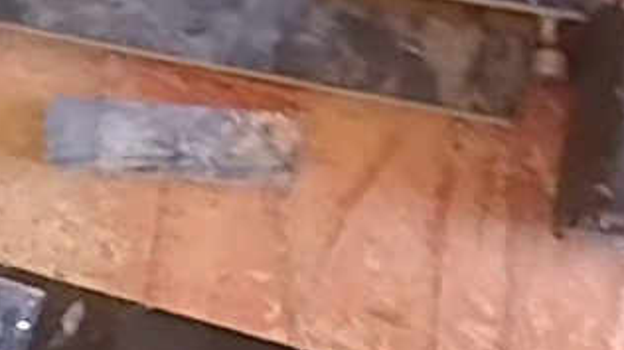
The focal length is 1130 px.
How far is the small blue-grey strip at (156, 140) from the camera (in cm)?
73.4
